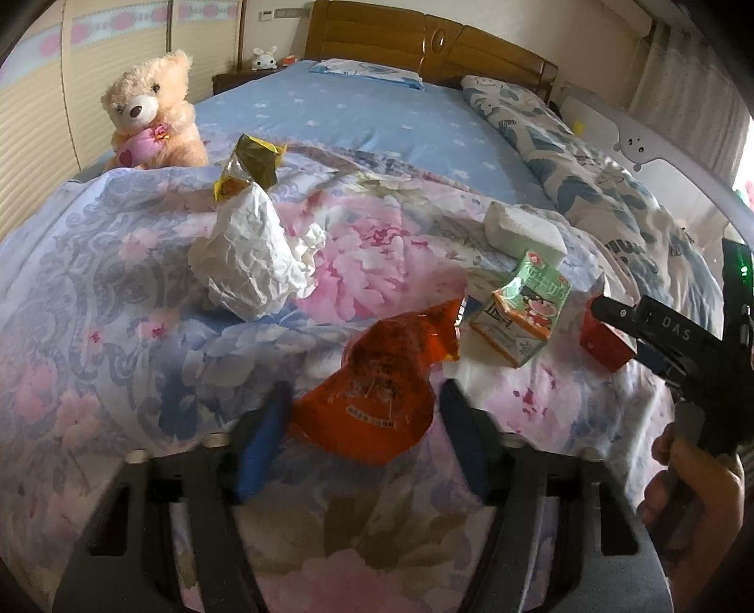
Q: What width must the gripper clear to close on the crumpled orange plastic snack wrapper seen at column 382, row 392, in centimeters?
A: 4.6 cm
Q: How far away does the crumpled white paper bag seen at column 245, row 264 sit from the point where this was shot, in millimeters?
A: 135 mm
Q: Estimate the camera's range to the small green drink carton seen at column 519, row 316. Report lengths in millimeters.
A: 156 mm
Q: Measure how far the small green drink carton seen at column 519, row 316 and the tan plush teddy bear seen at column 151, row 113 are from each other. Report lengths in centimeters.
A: 45.2 cm
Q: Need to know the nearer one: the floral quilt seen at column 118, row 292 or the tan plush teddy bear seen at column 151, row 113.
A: the floral quilt
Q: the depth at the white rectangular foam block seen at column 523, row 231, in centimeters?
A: 22.3 cm
